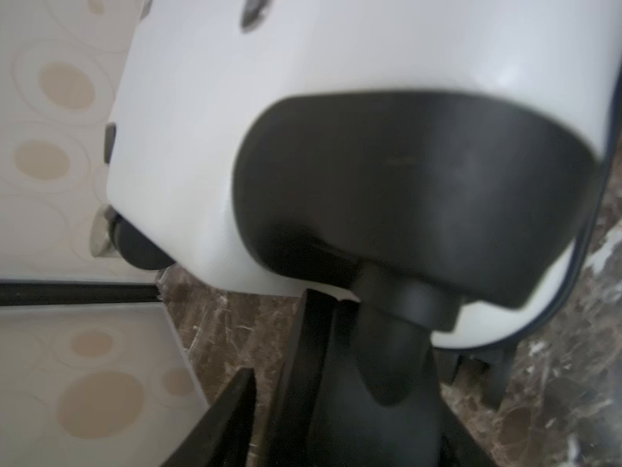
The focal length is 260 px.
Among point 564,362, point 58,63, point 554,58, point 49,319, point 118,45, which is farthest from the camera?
point 49,319

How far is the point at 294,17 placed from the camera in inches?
2.81

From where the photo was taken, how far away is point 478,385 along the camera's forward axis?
21.0 cm

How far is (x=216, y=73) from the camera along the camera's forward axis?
9.3 cm

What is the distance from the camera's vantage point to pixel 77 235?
0.499 meters

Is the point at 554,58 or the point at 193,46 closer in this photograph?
the point at 554,58

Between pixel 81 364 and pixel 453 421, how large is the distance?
0.575m

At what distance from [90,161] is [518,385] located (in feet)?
2.072

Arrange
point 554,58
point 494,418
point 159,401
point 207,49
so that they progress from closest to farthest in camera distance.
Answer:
1. point 554,58
2. point 207,49
3. point 494,418
4. point 159,401

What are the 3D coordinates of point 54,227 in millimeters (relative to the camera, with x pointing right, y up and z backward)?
(-433, 9, -475)

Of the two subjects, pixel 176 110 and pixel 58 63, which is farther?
pixel 58 63

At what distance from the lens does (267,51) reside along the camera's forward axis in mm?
76

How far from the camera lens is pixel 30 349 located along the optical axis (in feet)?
1.413

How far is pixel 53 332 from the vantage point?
46.8 centimetres

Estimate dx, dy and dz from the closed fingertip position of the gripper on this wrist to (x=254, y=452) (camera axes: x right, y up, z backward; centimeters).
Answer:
(-7.8, -21.2, -24.6)

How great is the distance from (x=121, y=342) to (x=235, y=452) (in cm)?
56.1

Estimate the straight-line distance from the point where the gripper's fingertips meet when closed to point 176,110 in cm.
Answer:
11.6

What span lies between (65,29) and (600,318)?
2.143 feet

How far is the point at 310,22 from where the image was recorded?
66 millimetres

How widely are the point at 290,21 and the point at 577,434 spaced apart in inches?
11.29

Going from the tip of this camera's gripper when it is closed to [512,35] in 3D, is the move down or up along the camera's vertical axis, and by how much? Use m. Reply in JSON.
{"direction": "up", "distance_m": 0.079}

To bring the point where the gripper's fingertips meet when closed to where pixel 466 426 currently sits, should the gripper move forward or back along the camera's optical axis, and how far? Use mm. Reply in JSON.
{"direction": "forward", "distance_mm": 115}

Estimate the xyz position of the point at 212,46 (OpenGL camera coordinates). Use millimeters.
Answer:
(-36, 64, -99)

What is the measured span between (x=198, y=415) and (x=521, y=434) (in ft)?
1.554

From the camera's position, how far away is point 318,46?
2.43 inches

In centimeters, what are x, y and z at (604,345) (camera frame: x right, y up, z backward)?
(20.7, -7.4, -16.9)

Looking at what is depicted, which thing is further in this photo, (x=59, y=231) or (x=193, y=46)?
(x=59, y=231)
